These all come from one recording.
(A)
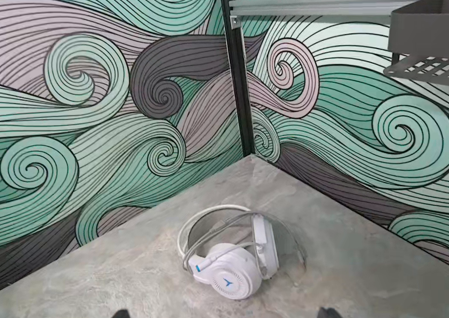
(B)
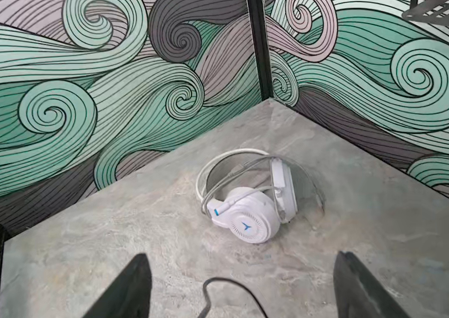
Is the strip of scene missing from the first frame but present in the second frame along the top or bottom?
bottom
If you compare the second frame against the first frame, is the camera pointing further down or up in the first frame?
up
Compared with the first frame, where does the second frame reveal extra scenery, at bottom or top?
bottom
